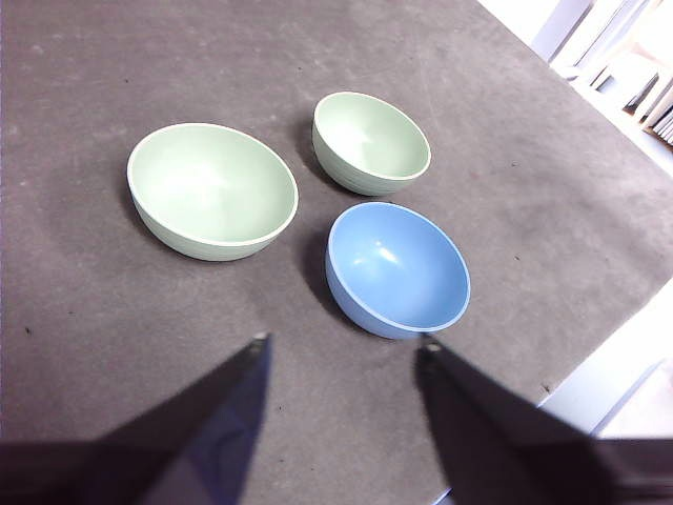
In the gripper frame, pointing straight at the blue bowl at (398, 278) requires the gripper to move down.
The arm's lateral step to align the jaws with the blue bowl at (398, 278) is 5.3 centimetres to the right.
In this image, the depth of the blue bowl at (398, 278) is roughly 47.2 centimetres.
